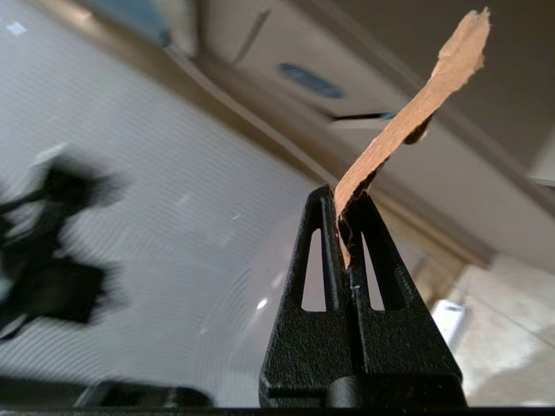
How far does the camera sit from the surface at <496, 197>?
Around 46.5 cm.

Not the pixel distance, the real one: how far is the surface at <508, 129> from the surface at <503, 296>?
Around 61.8 cm.

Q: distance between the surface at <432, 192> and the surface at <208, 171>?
Around 45.9 cm.

